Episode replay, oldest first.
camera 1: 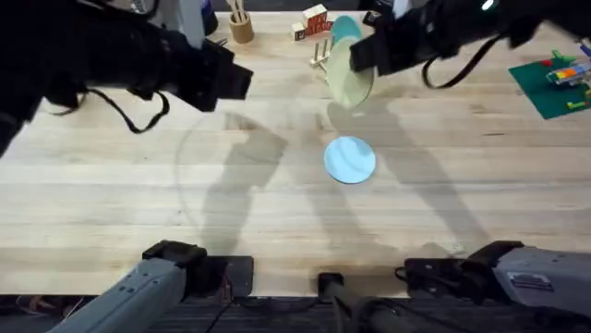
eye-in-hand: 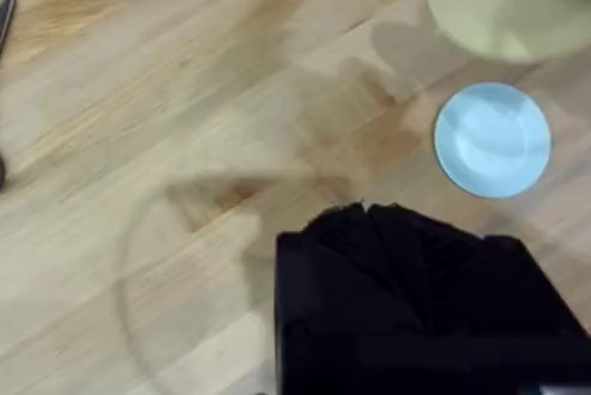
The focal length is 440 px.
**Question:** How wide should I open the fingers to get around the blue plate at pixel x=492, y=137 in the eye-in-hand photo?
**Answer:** 0.117 metres.

